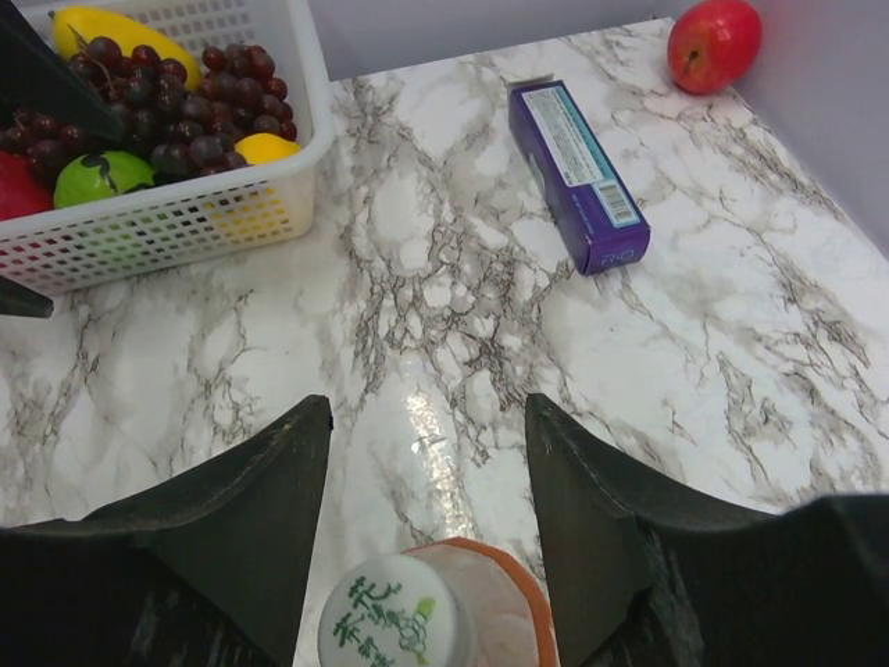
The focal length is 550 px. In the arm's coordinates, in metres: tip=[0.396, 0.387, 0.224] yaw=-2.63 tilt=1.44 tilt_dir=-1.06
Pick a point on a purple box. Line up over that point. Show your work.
Purple box: at (606, 232)
Going straight down, the gripper lands at: (438, 558)
Gap right in the image ≈ 0.121 m
Gap up in the image ≈ 0.212 m
Image right, in the arm's axes = (cos(yaw), sin(yaw)) = (cos(-2.63), sin(-2.63)) = (-0.872, -0.490)
Image up, in the arm's axes = (-sin(yaw), cos(yaw)) = (0.490, -0.872)
Move = gap right * image right + gap up * image up = 0.121 * (-0.872, -0.490) + 0.212 * (0.490, -0.872) = (-0.002, -0.244) m
Goal = tip + move = (0.396, 0.387) + (-0.002, -0.244) = (0.394, 0.143) m
Distance to move = sqrt((-0.002)^2 + (-0.244)^2) = 0.244 m
Lined up to begin with (within 0.02 m)? 0.244 >= 0.02, so no
